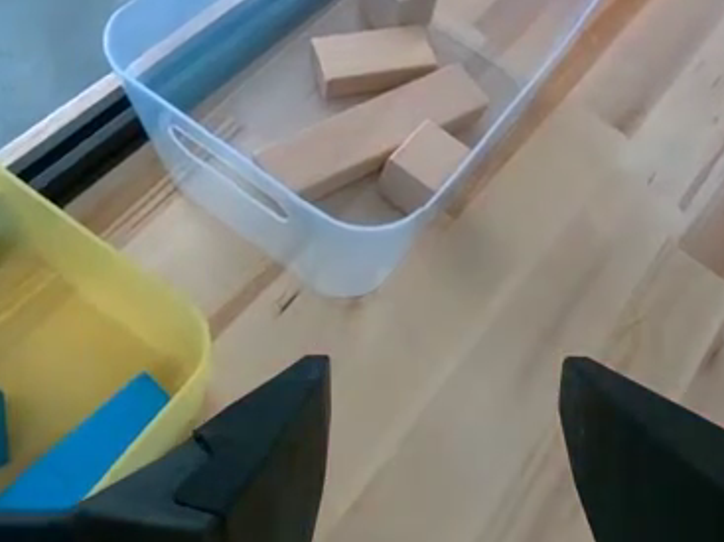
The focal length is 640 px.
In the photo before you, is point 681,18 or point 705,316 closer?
point 705,316

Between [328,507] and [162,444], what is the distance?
7.1cm

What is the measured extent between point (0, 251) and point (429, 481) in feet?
0.660

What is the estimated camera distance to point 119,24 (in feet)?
0.801

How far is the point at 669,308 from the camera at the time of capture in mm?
300

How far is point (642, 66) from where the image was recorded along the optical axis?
1.209 ft

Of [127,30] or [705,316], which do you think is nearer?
[127,30]

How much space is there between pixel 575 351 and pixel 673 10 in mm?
250

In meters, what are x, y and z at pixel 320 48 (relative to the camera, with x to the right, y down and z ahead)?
(-0.020, -0.113, 0.326)

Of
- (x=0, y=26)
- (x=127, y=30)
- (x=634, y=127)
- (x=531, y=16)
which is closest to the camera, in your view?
(x=127, y=30)

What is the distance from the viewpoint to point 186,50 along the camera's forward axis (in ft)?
0.976

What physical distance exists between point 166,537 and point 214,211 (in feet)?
0.859

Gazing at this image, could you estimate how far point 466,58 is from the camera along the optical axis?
14.01 inches

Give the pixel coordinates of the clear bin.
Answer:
(354, 231)

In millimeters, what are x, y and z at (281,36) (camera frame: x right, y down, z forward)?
(-42, -125, 343)

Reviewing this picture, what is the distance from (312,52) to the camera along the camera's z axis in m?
0.329

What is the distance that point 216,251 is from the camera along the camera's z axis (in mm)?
292

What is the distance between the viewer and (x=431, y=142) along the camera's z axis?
29.0 centimetres
